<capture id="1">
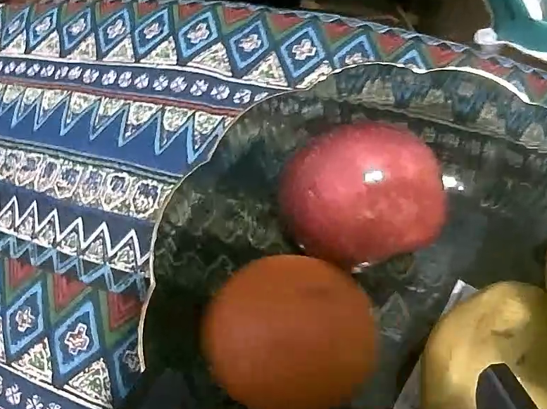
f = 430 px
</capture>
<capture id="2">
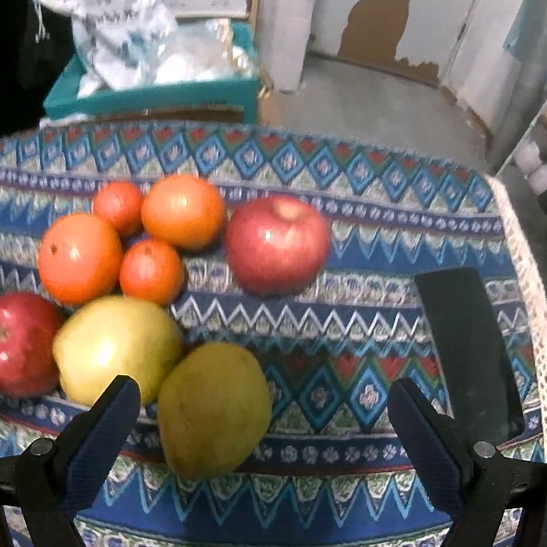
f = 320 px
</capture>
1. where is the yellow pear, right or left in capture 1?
right
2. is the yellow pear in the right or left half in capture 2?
left
